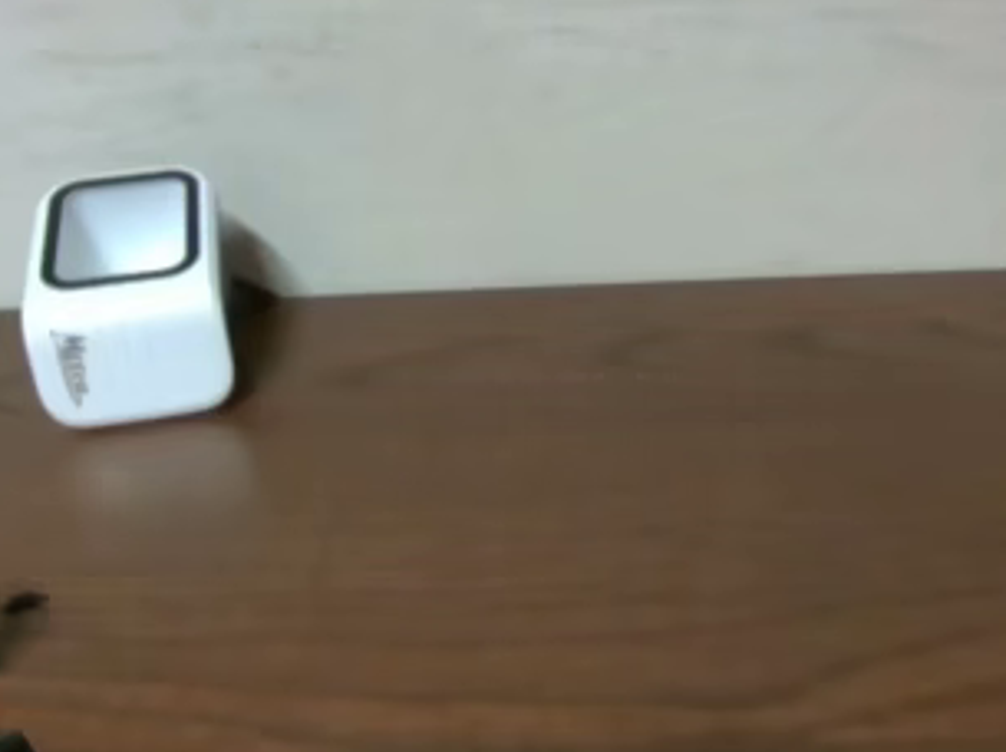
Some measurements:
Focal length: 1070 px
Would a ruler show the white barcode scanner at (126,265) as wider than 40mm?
Yes
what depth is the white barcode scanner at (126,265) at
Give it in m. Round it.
The range from the camera to the white barcode scanner at (126,265) is 0.50m.
